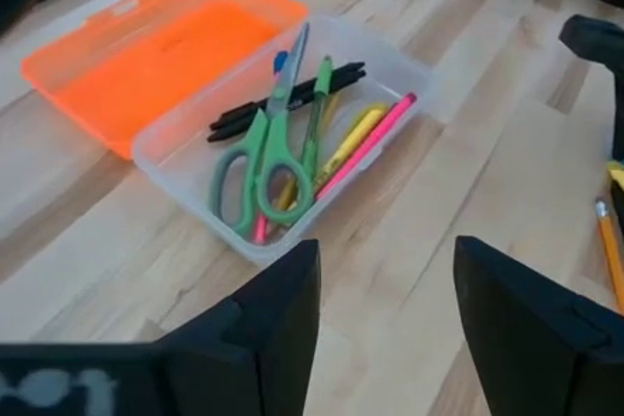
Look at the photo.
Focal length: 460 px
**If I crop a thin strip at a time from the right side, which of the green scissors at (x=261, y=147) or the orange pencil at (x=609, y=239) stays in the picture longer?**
the green scissors

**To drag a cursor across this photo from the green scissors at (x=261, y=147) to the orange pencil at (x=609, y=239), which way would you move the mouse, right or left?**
right

